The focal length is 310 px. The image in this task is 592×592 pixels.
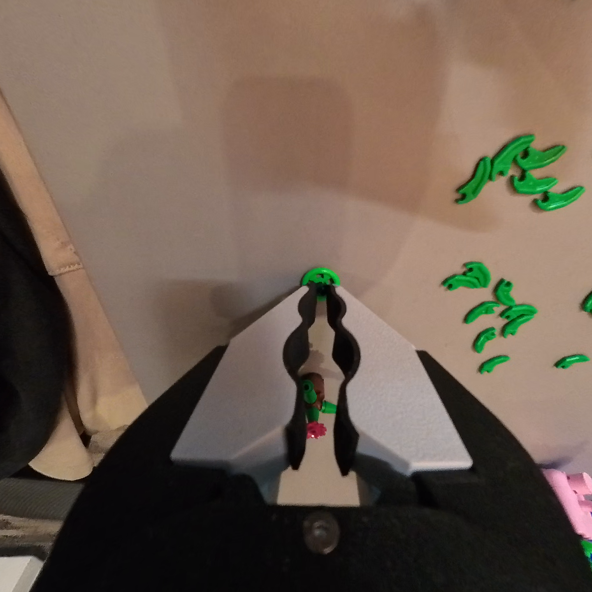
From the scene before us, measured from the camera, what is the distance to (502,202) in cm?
13.2

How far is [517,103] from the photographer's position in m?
0.112

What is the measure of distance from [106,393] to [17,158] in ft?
0.526

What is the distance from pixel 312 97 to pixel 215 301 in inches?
3.97

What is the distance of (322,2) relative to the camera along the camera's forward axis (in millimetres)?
101

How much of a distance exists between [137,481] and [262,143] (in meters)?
0.114

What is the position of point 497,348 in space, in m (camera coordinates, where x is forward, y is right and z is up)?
(0.180, 0.124, -0.032)

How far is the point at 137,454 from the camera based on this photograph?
0.217 feet

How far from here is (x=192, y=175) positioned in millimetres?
132

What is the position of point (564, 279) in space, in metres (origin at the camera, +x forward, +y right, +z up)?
(0.152, 0.140, 0.008)

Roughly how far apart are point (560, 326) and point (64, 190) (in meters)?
0.256

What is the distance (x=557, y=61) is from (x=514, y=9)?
0.024 meters

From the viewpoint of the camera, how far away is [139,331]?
0.590ft

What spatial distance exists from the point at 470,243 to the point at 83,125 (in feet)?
0.535

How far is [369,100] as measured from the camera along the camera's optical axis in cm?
11.5

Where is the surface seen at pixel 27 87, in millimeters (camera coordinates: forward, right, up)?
(119, -89, 69)

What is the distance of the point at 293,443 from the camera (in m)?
0.070

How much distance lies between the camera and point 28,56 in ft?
0.373
